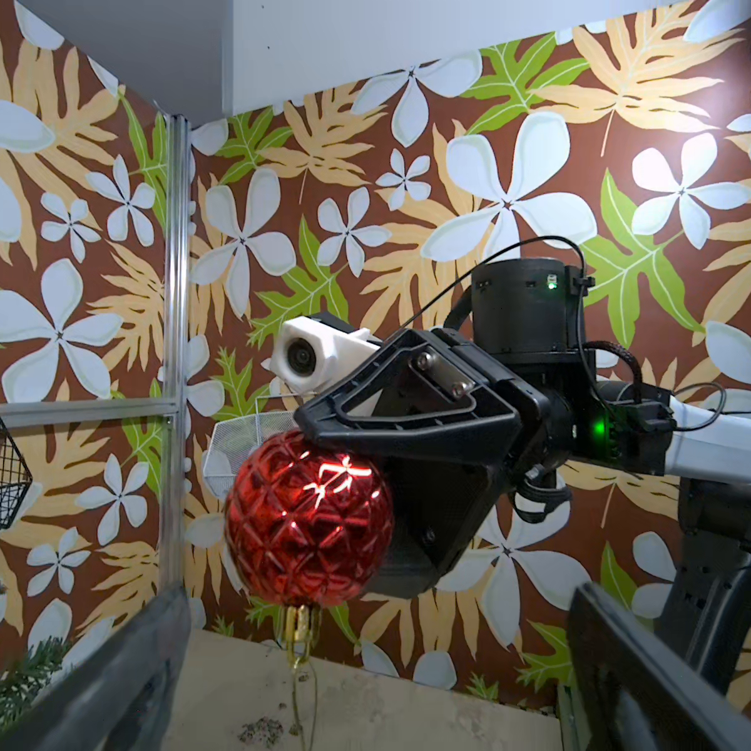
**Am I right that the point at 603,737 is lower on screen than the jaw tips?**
Yes.

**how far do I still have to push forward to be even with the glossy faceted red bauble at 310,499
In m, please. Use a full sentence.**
The approach depth from the fingertips to the glossy faceted red bauble at 310,499 is about 0.033 m.

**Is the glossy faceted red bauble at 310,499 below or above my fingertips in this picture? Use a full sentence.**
In the picture, the glossy faceted red bauble at 310,499 is above the fingertips.

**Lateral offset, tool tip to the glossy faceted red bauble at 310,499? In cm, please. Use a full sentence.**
Compared with the fingertips, the glossy faceted red bauble at 310,499 sits off to the side by 2.1 cm to the left.

